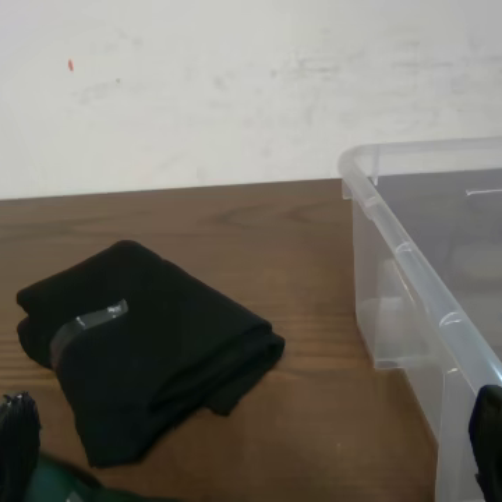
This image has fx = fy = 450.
Prompt: Looking at this shot, are the fingertips on the left side of the folded black garment at (151,349)?
Response: no

Prompt: Along the gripper's pointing axis, does a displacement of 37 centimeters bring the fingertips beyond the plane level with the folded black garment at (151,349)?
Response: yes

